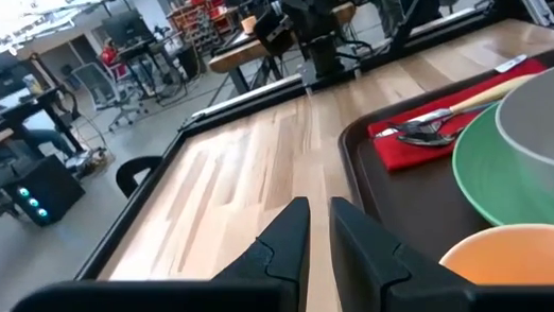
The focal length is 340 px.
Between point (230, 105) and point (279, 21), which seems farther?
point (230, 105)

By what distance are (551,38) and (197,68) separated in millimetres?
5014

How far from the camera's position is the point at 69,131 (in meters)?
4.141

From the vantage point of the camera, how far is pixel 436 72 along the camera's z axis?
578 millimetres

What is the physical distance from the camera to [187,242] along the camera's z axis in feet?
1.476

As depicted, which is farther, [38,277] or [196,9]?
[196,9]

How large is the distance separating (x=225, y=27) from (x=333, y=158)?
5.044 metres

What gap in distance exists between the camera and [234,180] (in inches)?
21.45

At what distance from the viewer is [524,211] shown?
25.7cm

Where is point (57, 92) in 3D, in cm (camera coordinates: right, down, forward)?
(-259.9, -75.0, 416.1)

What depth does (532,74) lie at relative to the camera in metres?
0.408

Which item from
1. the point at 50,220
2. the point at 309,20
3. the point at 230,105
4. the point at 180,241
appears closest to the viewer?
the point at 180,241

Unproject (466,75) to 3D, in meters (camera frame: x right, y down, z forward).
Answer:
(0.298, -0.126, 0.524)

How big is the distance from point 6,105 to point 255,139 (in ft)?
13.267

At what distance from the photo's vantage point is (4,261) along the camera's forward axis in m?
2.917

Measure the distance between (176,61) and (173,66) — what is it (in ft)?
0.310

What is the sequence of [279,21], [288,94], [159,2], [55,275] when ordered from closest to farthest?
[279,21]
[288,94]
[55,275]
[159,2]

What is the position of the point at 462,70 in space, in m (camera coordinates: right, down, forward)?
(0.303, -0.140, 0.546)

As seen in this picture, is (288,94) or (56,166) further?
(56,166)

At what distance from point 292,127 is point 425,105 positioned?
0.797 ft

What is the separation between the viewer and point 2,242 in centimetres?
332.5

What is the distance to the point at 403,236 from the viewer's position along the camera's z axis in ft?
1.005

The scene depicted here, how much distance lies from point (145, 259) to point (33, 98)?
4.207 metres
